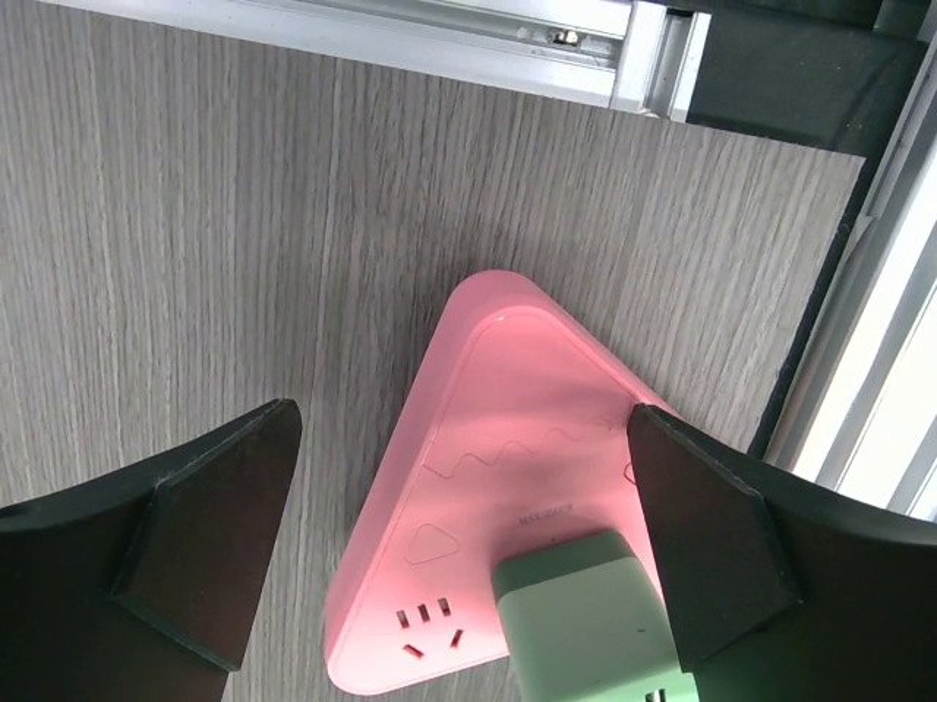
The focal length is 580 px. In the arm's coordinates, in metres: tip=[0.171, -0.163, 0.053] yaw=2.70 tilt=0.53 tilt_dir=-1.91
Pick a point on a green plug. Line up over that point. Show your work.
Green plug: at (580, 607)
Where the gripper would land: (460, 419)
Error right in the image ≈ 0.032 m
Error up in the image ≈ -0.044 m
Image right, in the arm's axes = (cos(yaw), sin(yaw)) = (cos(2.70), sin(2.70)) = (-0.904, 0.427)
Image up, in the arm's axes = (-sin(yaw), cos(yaw)) = (-0.427, -0.904)
Move = error right × image right + error up × image up = 0.032 × (-0.904, 0.427) + (-0.044) × (-0.427, -0.904) = (-0.010, 0.053) m
New position = tip + move = (0.171, -0.163) + (-0.010, 0.053) = (0.161, -0.110) m
Length of the move = √((-0.010)² + 0.053²) = 0.054 m
Lined up to begin with (within 0.02 m)? 0.054 ≥ 0.02, so no
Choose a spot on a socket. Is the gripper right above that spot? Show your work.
Socket: at (505, 464)
Where the gripper would land: (460, 419)
Error right in the image ≈ 0.012 m
Error up in the image ≈ -0.011 m
Image right, in the arm's axes = (cos(yaw), sin(yaw)) = (cos(2.70), sin(2.70)) = (-0.904, 0.427)
Image up, in the arm's axes = (-sin(yaw), cos(yaw)) = (-0.427, -0.904)
Move = error right × image right + error up × image up = 0.012 × (-0.904, 0.427) + (-0.011) × (-0.427, -0.904) = (-0.006, 0.015) m
New position = tip + move = (0.171, -0.163) + (-0.006, 0.015) = (0.165, -0.148) m
Length of the move = √((-0.006)² + 0.015²) = 0.016 m
Lined up (within 0.02 m)? 0.016 < 0.02, so yes
